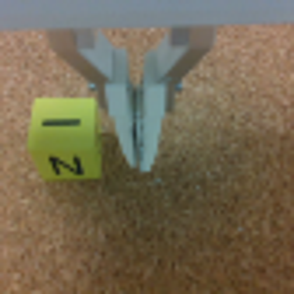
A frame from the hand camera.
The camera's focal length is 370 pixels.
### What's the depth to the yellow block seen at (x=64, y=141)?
around 189 millimeters

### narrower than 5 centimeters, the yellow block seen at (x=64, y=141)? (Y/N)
Y

